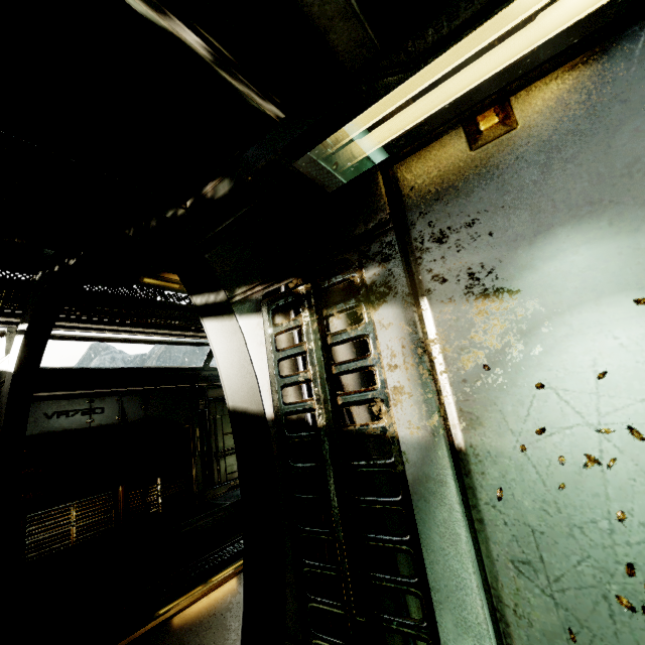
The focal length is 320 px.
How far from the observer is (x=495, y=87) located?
39.8 inches

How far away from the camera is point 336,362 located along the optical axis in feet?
4.37

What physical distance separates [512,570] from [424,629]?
1.21ft

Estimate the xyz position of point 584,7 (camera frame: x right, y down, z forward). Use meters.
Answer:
(0.67, -0.80, 0.82)

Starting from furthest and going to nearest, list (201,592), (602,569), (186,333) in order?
(186,333) → (201,592) → (602,569)

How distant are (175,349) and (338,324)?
267 ft

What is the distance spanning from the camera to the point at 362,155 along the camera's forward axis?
1202mm

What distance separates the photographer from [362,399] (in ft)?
4.08

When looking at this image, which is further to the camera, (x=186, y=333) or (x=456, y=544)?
(x=186, y=333)

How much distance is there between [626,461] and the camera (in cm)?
79

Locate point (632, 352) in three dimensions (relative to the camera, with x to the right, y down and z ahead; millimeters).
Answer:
(776, 74, 808)

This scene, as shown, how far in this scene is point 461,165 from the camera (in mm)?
1106

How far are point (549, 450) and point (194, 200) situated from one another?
2185 mm

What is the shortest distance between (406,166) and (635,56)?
2.11 feet

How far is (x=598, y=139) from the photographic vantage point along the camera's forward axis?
891 mm

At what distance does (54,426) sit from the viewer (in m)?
5.85

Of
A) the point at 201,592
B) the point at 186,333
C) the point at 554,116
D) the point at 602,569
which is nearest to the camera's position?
the point at 602,569

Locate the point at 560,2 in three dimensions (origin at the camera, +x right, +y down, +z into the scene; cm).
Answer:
(62, -83, 84)

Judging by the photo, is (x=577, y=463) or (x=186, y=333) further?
(x=186, y=333)

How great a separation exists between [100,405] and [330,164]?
728 centimetres

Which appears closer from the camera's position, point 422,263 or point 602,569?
point 602,569

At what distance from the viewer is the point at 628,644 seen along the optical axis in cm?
76

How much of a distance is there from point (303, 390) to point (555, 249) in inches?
40.7
